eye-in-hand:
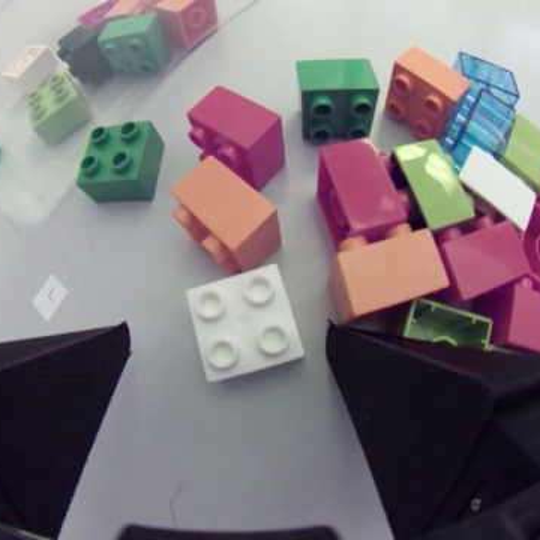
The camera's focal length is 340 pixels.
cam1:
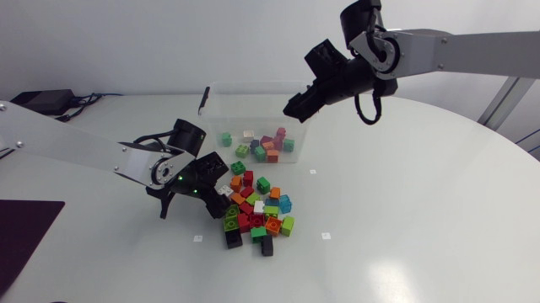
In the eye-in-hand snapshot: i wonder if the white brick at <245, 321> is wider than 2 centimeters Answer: Yep.
